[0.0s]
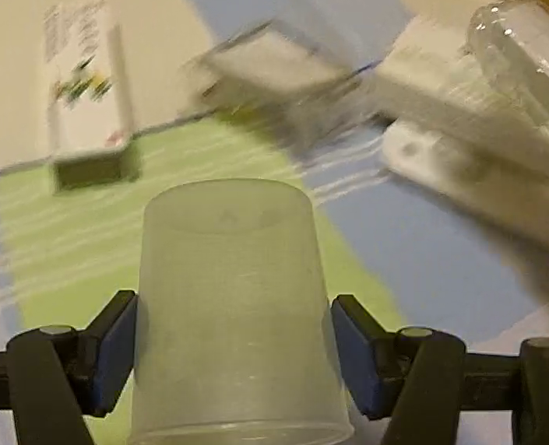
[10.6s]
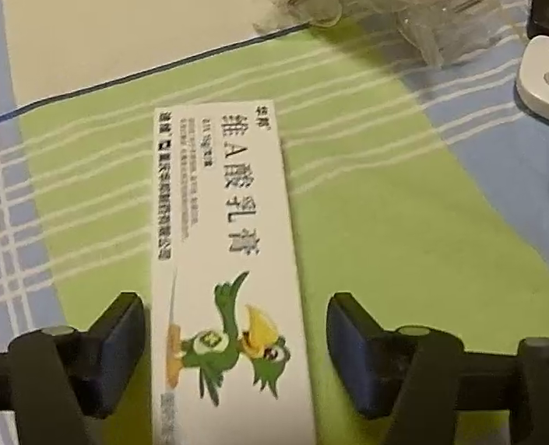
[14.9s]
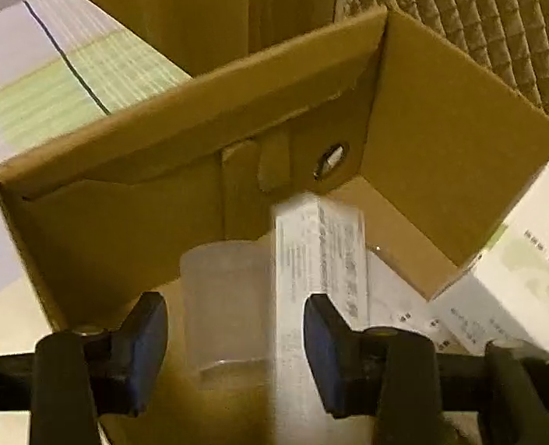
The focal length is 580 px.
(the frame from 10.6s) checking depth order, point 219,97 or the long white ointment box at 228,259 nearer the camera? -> the long white ointment box at 228,259
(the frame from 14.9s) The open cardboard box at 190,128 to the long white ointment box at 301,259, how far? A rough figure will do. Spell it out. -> eight centimetres
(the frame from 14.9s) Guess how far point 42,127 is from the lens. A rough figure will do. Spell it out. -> thirty-eight centimetres
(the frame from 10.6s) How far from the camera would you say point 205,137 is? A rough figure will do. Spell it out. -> sixteen centimetres
